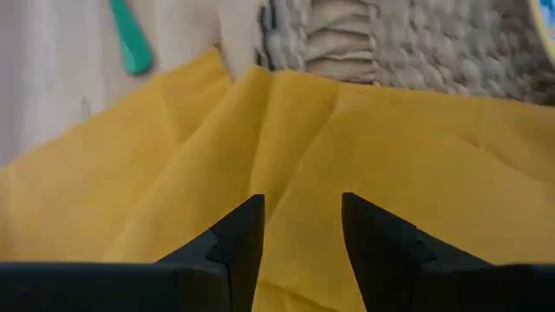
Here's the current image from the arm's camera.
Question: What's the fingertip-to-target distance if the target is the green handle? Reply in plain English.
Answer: approx 16.0 centimetres

